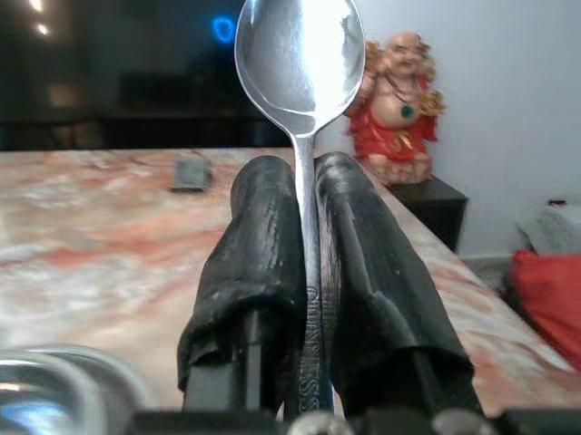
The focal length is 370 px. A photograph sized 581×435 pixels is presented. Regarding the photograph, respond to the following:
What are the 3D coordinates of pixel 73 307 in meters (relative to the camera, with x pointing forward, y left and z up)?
(0.336, 0.199, -0.085)

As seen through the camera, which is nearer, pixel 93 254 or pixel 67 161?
pixel 93 254

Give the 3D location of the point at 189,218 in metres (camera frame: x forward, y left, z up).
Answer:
(0.522, 0.143, -0.005)

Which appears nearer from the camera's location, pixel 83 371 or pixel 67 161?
pixel 83 371

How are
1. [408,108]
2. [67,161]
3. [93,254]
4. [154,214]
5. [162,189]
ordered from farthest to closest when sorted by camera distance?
[408,108], [67,161], [162,189], [154,214], [93,254]

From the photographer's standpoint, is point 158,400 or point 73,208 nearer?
point 158,400

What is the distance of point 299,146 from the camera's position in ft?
0.352

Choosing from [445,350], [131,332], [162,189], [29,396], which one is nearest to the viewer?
[445,350]

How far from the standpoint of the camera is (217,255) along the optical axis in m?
0.071

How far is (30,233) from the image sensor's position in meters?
0.473

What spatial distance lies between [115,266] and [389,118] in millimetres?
959

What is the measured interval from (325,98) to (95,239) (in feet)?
1.426

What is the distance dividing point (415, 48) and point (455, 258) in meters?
0.868

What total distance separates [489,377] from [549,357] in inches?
2.50

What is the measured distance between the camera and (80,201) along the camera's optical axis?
0.577 meters

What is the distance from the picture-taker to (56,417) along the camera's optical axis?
20.1 centimetres

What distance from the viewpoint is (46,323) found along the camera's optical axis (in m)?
0.315

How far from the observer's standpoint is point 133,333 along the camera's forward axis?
30.7cm

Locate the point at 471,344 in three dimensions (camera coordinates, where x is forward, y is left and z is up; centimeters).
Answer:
(30.3, -15.1, -10.8)

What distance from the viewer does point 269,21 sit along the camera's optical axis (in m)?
0.112

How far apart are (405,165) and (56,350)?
1.091m

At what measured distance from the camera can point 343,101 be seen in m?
0.113
